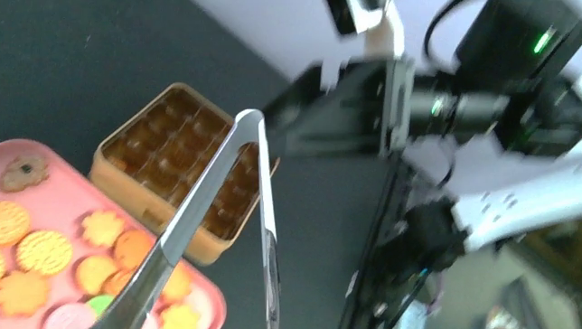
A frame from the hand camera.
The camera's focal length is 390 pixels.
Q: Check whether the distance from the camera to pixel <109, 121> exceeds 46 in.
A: no
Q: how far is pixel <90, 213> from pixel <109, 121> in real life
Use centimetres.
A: 14.4 cm
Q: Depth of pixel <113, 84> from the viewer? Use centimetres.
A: 54.6 cm
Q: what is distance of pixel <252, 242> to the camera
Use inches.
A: 20.3 in
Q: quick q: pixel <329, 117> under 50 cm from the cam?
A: yes
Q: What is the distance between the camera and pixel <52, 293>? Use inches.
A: 13.8 in
